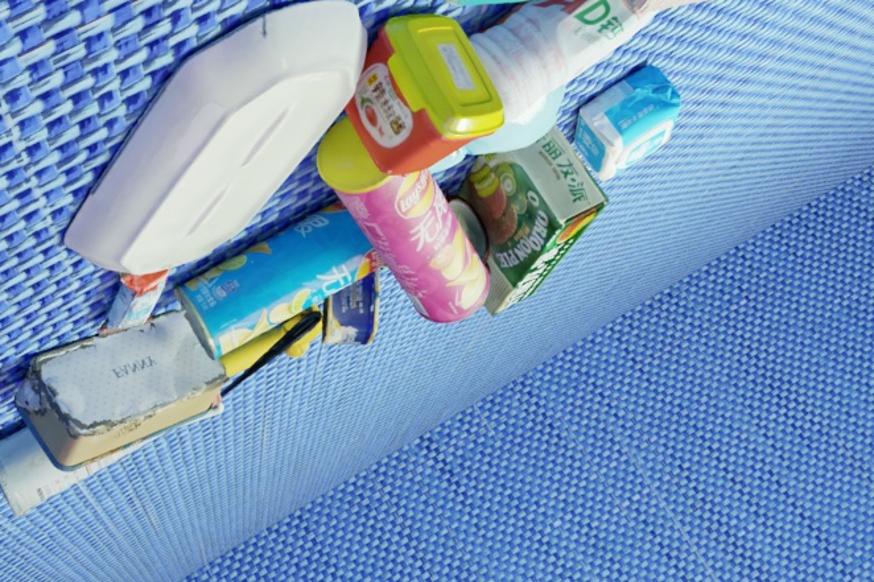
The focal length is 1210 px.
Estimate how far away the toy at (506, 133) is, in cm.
98.9
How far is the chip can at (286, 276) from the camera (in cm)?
101.9
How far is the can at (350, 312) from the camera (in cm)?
118.3
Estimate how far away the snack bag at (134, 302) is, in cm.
93.1
